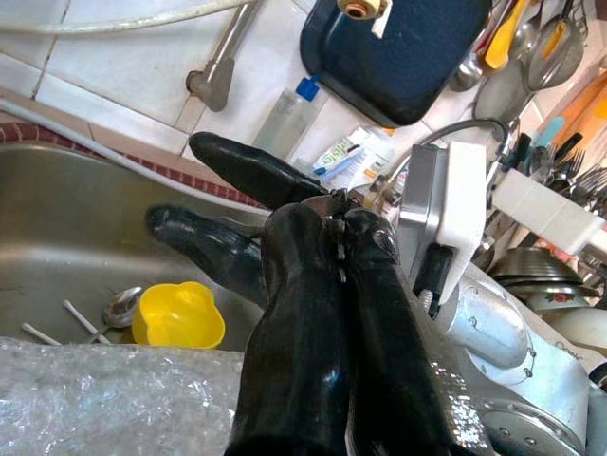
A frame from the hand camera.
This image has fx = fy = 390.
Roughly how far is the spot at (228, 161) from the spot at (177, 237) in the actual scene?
roughly 3.2 inches
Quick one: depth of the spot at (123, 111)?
Roughly 19.3 inches.
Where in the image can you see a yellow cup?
(177, 314)
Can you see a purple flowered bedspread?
nope
